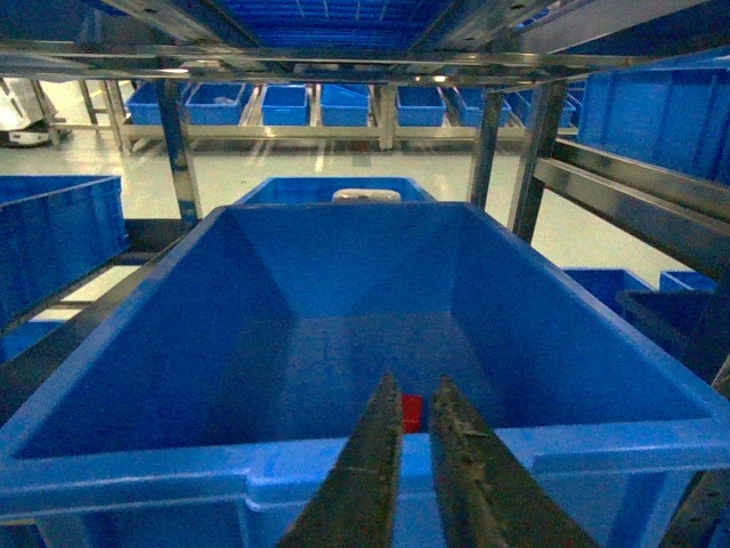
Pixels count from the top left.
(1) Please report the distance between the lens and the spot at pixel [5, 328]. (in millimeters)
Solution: Approximately 696 millimeters
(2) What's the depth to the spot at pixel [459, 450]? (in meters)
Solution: Approximately 0.077 meters
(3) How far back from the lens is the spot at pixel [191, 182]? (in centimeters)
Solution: Approximately 100.8 centimeters
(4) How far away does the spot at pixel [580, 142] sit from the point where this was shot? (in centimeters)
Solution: Approximately 106.3 centimeters
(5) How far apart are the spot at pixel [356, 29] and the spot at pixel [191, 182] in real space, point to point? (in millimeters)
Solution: Approximately 586 millimeters
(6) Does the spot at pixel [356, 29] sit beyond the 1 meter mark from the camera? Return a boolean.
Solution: False
